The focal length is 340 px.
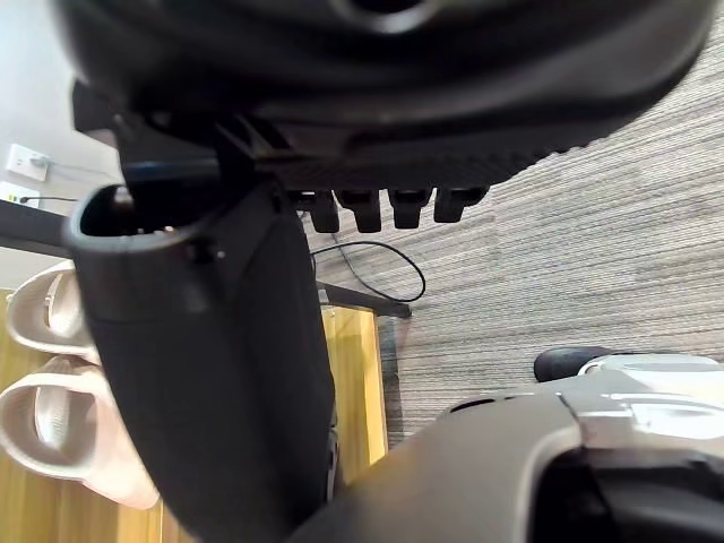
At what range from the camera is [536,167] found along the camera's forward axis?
58.0 centimetres

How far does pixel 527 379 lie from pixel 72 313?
1.896 ft

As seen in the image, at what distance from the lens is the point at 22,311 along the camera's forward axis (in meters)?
0.29

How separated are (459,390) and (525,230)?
0.968 ft

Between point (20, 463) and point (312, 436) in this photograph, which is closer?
point (312, 436)

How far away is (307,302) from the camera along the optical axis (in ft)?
0.24

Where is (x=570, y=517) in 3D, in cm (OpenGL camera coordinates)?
(3.7, -4.4, -6.2)

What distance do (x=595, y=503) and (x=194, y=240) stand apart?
8.1cm

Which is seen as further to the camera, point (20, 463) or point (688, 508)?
point (20, 463)

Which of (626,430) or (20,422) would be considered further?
(20,422)

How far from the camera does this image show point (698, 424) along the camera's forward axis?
0.270 feet

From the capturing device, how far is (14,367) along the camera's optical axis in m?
0.30

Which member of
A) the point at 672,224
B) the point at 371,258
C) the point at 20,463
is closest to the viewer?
the point at 20,463

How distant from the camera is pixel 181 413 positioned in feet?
0.17

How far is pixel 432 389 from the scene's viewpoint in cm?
61.0

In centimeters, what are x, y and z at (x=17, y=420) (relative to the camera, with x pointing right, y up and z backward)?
(-29.2, -12.0, -27.3)

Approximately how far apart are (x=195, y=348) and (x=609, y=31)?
67mm

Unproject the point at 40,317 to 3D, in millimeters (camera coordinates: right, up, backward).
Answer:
(-292, -37, -297)

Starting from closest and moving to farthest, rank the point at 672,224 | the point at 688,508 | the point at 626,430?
the point at 688,508 → the point at 626,430 → the point at 672,224

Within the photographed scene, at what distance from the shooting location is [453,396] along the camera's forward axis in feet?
1.93

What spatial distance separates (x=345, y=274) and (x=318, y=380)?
2.280 ft

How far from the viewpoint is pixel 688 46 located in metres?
0.04

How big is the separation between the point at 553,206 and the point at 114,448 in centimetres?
62.6
